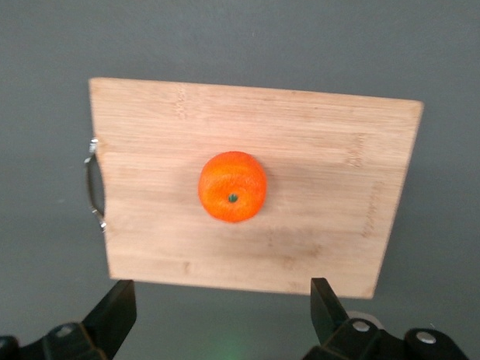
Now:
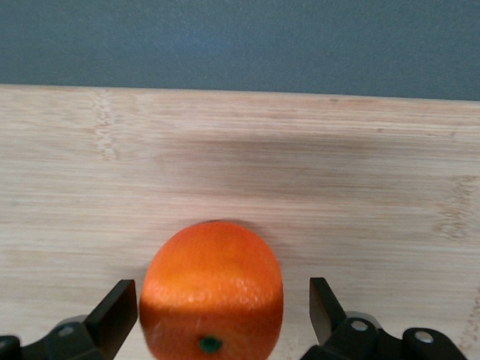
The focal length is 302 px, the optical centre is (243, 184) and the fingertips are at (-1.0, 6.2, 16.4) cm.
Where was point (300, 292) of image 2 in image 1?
[276, 197]
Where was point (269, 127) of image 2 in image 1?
[262, 105]
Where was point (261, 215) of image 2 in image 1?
[257, 151]
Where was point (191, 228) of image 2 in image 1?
[221, 153]
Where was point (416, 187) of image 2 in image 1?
[335, 138]
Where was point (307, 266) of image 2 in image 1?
[280, 181]
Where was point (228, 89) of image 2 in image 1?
[243, 85]
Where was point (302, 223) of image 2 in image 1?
[278, 156]
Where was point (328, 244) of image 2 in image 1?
[291, 168]
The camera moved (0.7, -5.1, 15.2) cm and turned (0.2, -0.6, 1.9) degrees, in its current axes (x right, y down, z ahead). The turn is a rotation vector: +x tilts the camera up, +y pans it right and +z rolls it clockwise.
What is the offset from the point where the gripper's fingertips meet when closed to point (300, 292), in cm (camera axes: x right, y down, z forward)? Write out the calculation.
Same point in image 1: (276, 197)
Lens distortion: small
Without the rotation = (276, 197) rotated by (-0.2, 0.6, -1.9) degrees = (280, 197)
Parallax in y = 197 - 292 = -95 px
Pixels from centre = 197 - 184 = 13 px
Depth = (focal length × move down - pixels from centre × move ahead) / parallax = (302 × (-5.1) - 13 × 15.2) / (-95) = (-1540.2 - 197.6) / (-95) = -1737.8 / (-95) = 18.3 cm
Right of the camera = (x - centre x) × depth / focal length = (300 - 243) × 18.3 / 302 = 3.5 cm
Down from the camera = (y - centre y) × depth / focal length = (292 - 184) × 18.3 / 302 = 6.5 cm
From the fingertips = (right, down, depth) - fingertips = (3.5, 6.5, 18.3) - (-1.0, 6.2, 16.4) = (4.5, 0.3, 1.9) cm
Between the fingers? no
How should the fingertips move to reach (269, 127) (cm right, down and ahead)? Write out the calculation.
Same point in image 1: (262, 105)
Lens distortion: small
Without the rotation = (262, 105) rotated by (-0.2, 0.6, -1.9) degrees = (263, 105)
Parallax in y = 105 - 127 = -22 px
Pixels from centre = 105 - 184 = -79 px
Depth = (focal length × move down - pixels from centre × move ahead) / parallax = (302 × (-5.1) - (-79) × 15.2) / (-22) = (-1540.2 - (-1200.8)) / (-22) = -339.4 / (-22) = 15.4 cm
Right of the camera = (x - centre x) × depth / focal length = (269 - 243) × 15.4 / 302 = 1.3 cm
Down from the camera = (y - centre y) × depth / focal length = (127 - 184) × 15.4 / 302 = -2.9 cm
From the fingertips = (right, down, depth) - fingertips = (1.3, -2.9, 15.4) - (-1.0, 6.2, 16.4) = (2.3, -9.1, -1.0) cm
Between the fingers? no
